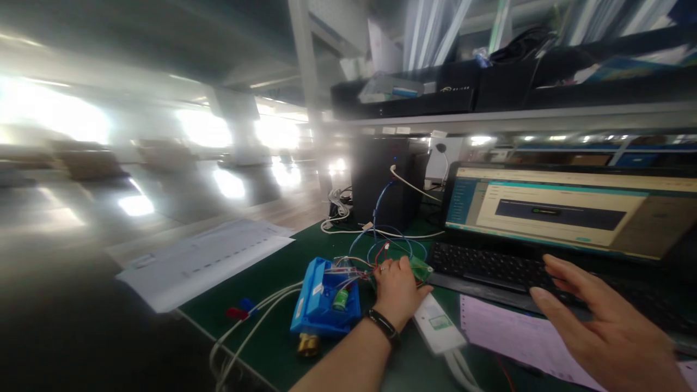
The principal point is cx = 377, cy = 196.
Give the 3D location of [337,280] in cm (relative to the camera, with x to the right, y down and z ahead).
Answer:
(-8.2, 22.7, 35.2)

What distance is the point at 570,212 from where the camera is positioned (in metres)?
0.390

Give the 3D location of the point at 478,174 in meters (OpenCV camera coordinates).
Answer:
(0.252, -0.077, 0.431)

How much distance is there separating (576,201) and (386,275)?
456 mm

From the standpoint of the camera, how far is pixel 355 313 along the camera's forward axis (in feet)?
0.932

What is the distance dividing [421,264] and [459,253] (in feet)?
0.449

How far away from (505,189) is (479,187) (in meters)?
0.054

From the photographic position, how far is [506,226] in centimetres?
45.0

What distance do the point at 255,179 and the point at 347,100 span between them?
882.9 cm

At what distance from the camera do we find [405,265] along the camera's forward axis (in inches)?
13.37

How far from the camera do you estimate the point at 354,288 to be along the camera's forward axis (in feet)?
1.115

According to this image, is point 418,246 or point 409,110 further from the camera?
point 418,246

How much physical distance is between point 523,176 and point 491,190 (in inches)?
2.88

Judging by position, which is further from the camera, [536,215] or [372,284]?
[536,215]

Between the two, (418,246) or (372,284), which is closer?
(372,284)

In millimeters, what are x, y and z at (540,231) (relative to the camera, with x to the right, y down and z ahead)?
(402, 113, 424)

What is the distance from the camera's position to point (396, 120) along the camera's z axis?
434 mm

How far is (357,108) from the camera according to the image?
1.427 ft

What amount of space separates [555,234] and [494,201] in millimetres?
168

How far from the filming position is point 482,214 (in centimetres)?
46.2

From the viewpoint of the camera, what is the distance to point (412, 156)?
0.486 m
